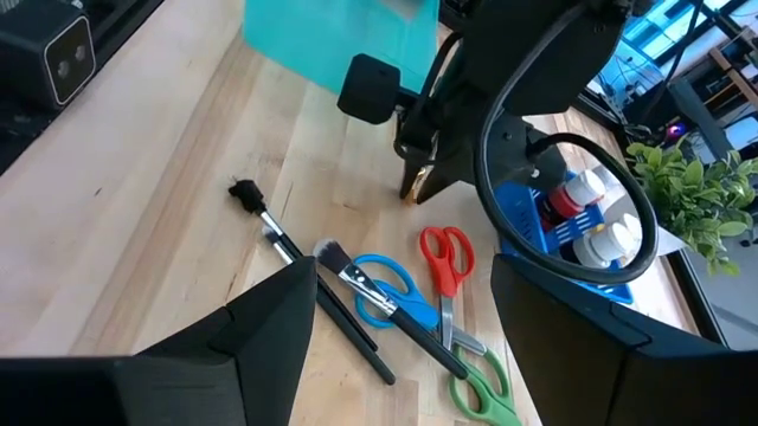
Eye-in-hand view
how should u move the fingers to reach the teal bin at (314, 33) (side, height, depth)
6.7 centimeters to the left / 8.2 centimeters up / 27.6 centimeters forward

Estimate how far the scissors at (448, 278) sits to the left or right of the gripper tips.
4.7 centimeters to the right

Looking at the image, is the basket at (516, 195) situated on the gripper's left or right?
right

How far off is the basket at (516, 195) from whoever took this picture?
approximately 38.6 centimeters

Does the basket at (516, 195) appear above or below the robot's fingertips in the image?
above

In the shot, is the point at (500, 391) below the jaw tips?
yes

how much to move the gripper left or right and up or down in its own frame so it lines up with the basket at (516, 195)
12.7 centimeters to the right / 6.6 centimeters down

